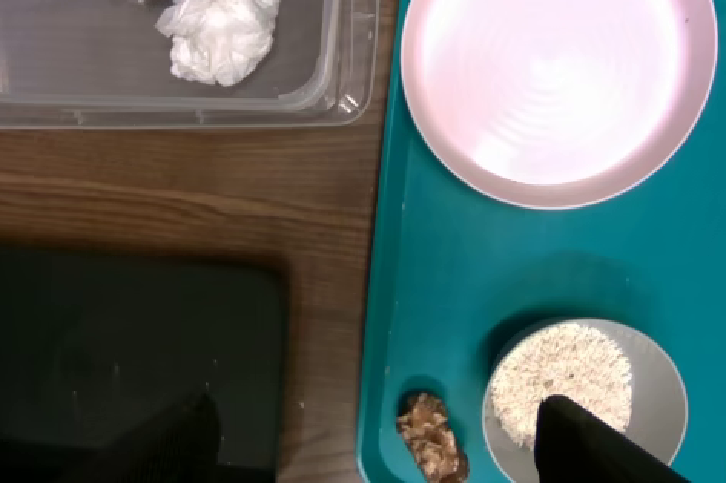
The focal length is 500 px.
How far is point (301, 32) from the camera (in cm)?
32.5
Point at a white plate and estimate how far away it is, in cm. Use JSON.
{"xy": [559, 51], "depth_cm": 31.5}
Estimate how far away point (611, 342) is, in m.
0.319
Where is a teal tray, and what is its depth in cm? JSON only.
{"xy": [665, 259], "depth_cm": 32.9}
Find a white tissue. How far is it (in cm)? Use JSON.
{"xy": [218, 17], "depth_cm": 29.1}
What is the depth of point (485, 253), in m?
0.336
